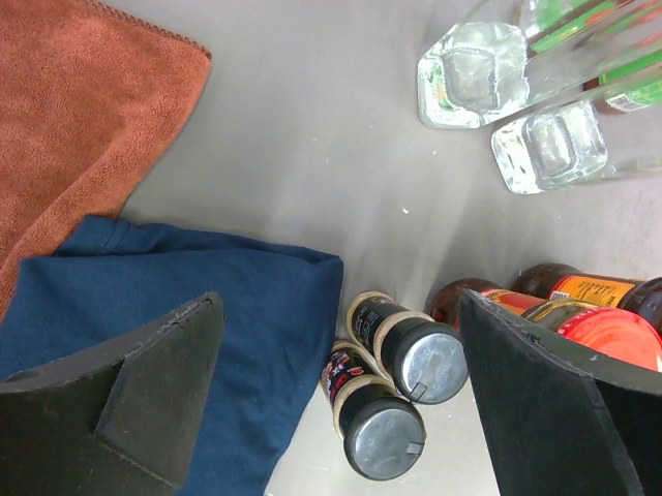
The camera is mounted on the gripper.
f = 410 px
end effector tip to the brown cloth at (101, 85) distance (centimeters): 20.3
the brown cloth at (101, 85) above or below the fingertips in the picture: above
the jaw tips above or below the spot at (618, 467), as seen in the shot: above
